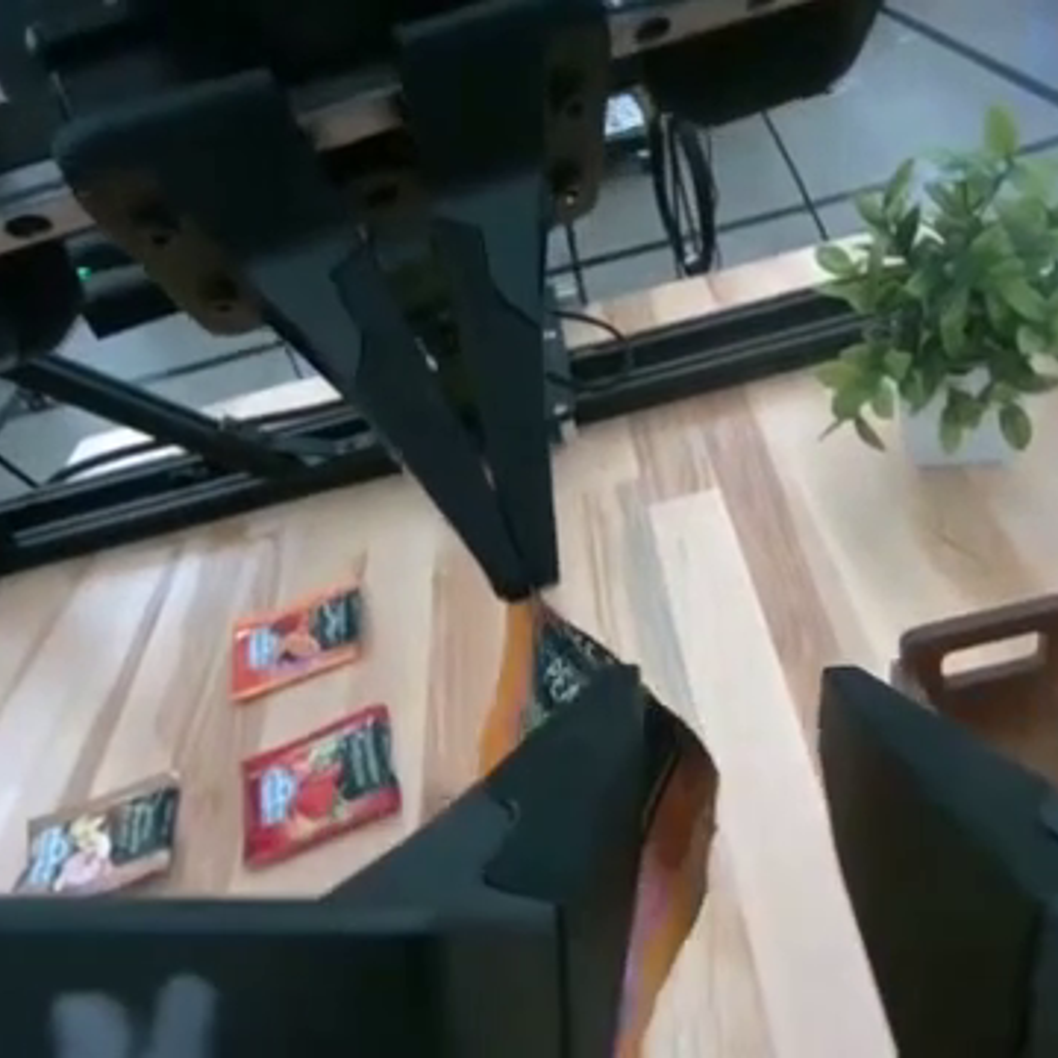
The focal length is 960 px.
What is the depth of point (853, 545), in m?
0.503
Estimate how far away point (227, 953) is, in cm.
3.6
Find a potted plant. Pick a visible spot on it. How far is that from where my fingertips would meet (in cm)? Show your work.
Where the fingertips would meet: pixel (735, 699), depth ≈ 10.9 cm
Potted plant: pixel (977, 280), depth ≈ 44.1 cm
Forward = object depth - fingertip depth = 44.1 - 10.9 = 33.2 cm
Right of the fingertips ≈ 14.4 cm
Down from the fingertips ≈ -13.7 cm
Straight-line distance = √(forward² + right² + down²) = √(33.2² + 14.4² + (-13.7)²) = 38.7 cm
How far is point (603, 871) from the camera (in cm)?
7.2
